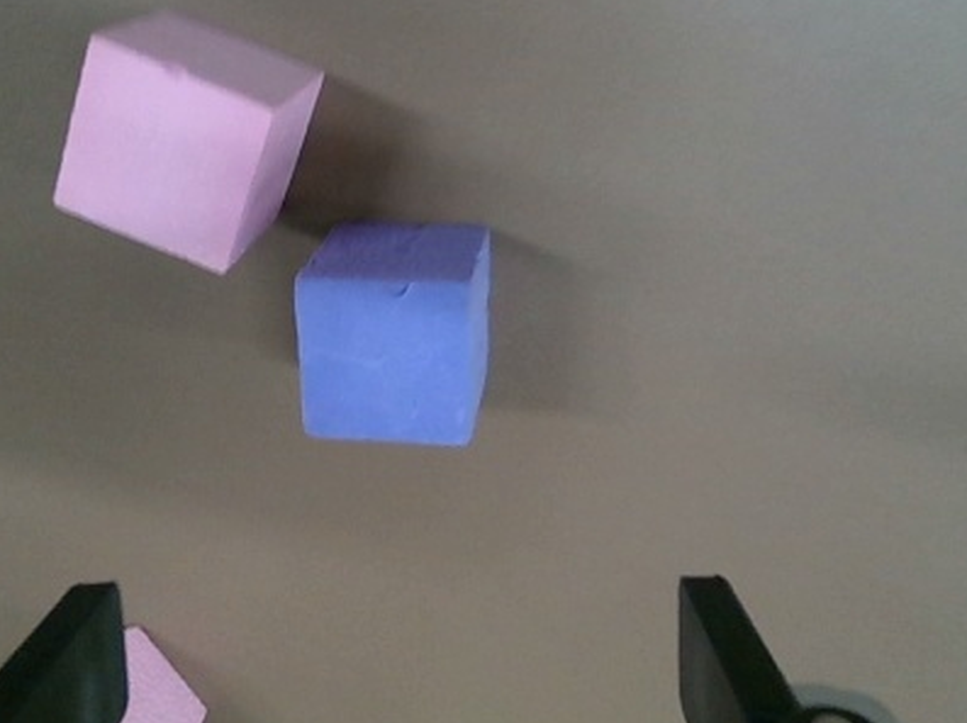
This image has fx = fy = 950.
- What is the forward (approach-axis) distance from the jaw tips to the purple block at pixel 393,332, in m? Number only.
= 0.14
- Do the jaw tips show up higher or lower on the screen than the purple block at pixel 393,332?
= lower
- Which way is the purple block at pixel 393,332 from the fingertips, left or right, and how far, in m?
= left 0.01
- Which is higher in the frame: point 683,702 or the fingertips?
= the fingertips
